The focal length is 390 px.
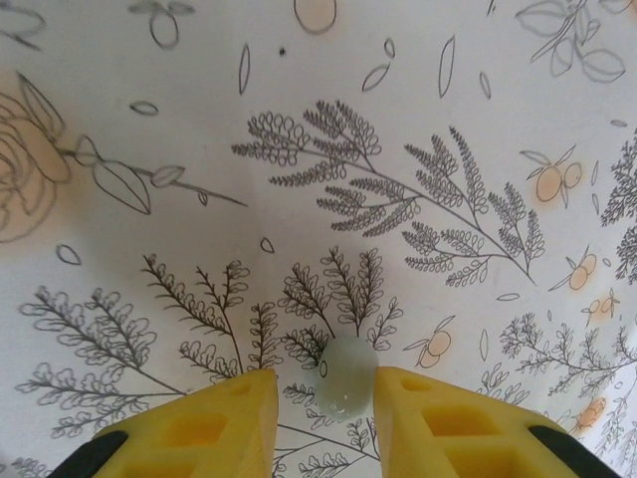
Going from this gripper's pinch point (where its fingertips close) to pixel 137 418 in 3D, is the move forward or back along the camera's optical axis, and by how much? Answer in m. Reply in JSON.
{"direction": "back", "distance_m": 0.025}

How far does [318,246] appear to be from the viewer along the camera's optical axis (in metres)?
0.092

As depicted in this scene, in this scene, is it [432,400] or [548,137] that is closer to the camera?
[432,400]

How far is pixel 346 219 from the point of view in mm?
93

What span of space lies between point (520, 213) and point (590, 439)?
16.0 centimetres

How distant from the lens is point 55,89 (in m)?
0.062

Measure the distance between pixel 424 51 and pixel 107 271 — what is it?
0.267 feet

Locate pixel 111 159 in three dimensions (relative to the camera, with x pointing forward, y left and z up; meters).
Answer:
(0.068, 0.037, 0.014)

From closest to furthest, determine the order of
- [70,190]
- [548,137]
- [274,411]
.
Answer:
[70,190] < [274,411] < [548,137]

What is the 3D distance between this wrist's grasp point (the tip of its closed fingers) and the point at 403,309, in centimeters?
3.2

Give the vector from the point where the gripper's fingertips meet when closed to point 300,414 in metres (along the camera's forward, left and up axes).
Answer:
(0.014, 0.007, -0.013)

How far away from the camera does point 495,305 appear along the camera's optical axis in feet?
0.421

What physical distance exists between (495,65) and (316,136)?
0.170ft

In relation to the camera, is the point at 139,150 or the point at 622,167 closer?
the point at 139,150

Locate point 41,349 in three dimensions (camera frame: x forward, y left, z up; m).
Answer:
(0.073, 0.053, -0.021)

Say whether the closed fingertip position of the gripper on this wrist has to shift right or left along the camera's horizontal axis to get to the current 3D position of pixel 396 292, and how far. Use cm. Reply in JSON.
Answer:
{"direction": "right", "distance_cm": 2.0}

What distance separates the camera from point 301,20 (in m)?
0.074

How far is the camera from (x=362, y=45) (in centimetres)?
8.1

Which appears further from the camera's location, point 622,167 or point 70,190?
point 622,167

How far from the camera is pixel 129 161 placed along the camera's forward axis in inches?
2.73

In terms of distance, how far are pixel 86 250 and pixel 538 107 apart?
0.117 meters

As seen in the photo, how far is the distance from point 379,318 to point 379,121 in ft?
0.172

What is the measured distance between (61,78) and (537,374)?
0.587 ft

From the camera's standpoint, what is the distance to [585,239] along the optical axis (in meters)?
0.139

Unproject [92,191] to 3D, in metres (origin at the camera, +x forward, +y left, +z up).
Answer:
(0.068, 0.041, 0.008)

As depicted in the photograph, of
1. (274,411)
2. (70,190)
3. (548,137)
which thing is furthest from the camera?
(548,137)

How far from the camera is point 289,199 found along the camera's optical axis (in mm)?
85
